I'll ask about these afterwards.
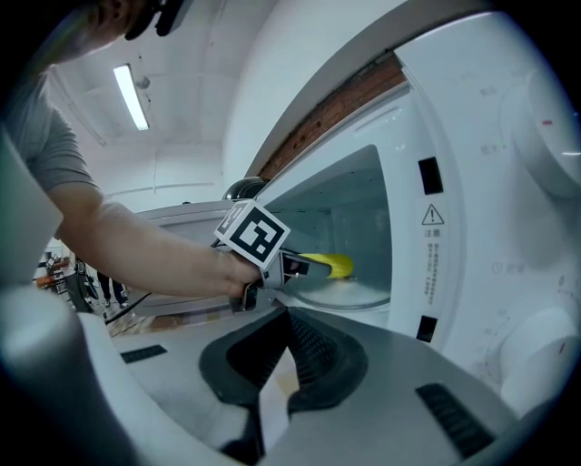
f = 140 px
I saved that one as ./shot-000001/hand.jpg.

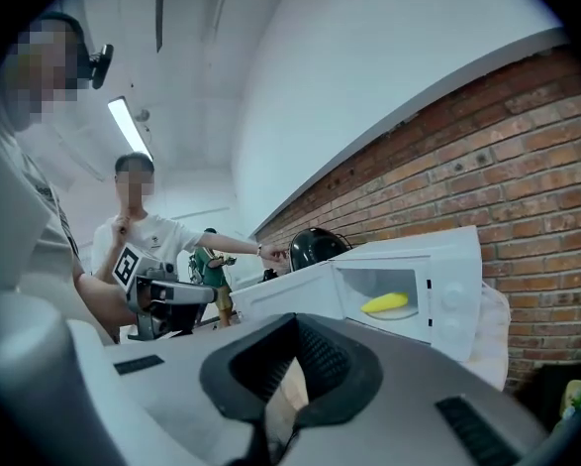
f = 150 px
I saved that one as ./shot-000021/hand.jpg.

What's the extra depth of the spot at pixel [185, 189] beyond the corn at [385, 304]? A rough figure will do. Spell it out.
two hundred two centimetres
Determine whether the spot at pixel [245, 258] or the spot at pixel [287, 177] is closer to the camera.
the spot at pixel [287, 177]
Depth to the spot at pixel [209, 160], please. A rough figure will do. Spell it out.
two hundred fifty-one centimetres
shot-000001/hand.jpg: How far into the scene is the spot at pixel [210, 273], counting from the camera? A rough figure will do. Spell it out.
sixteen centimetres
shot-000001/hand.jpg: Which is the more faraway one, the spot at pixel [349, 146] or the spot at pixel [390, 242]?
the spot at pixel [390, 242]
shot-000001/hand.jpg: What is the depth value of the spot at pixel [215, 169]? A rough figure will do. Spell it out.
two hundred thirty-four centimetres
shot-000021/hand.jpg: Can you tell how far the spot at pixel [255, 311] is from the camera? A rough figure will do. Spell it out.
forty-three centimetres
